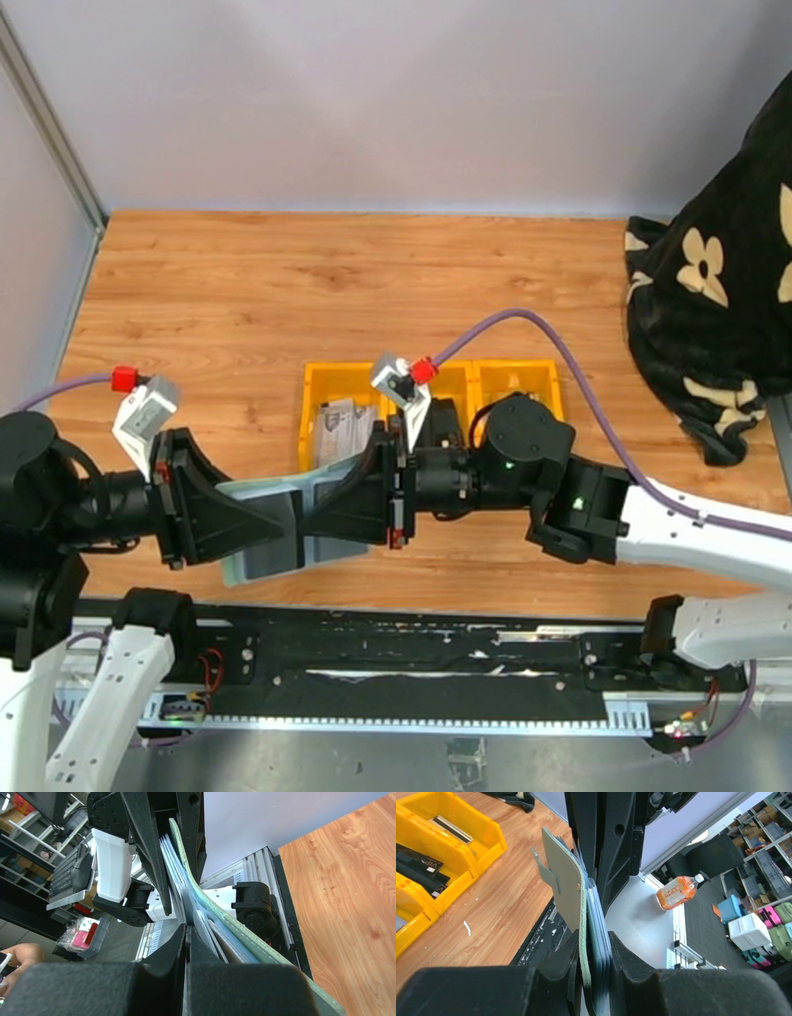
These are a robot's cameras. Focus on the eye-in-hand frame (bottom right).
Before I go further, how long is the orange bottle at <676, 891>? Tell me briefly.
The physical length of the orange bottle at <676, 891> comes to roughly 7.8 inches.
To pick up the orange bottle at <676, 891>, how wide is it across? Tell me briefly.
A gripper closing on the orange bottle at <676, 891> needs an opening of about 4.2 inches.
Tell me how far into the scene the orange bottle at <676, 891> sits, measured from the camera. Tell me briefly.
The orange bottle at <676, 891> is at a depth of 32.6 inches.
